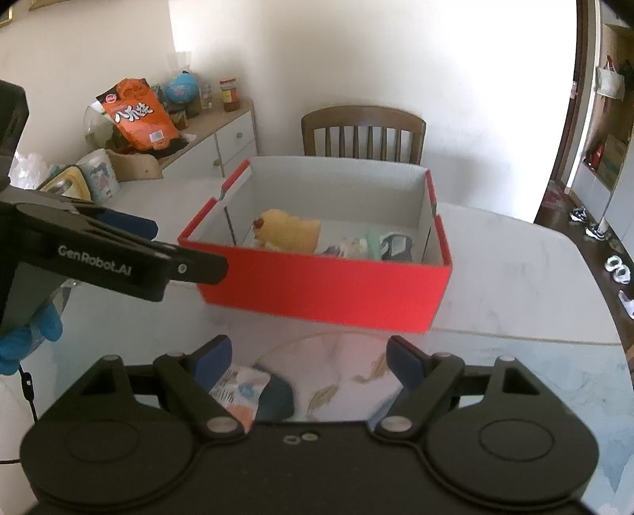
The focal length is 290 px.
Relative to the camera, the spot at (x=267, y=427) sits at a depth of 56 millimeters.
Of the spot at (x=253, y=307) and the spot at (x=343, y=239), the one with the larger depth is the spot at (x=343, y=239).
The distance separating the spot at (x=122, y=223) and the spot at (x=253, y=307) is roughly 195 millimeters.
How much farther the spot at (x=535, y=296) is than the spot at (x=122, y=223) from the camera: 148 millimeters.
The camera depth at the spot at (x=293, y=59) is 906 millimeters.
The spot at (x=128, y=81) has a depth from the camera of 489 millimeters.
The distance from the spot at (x=128, y=81) to the spot at (x=267, y=427) is 772 millimeters.
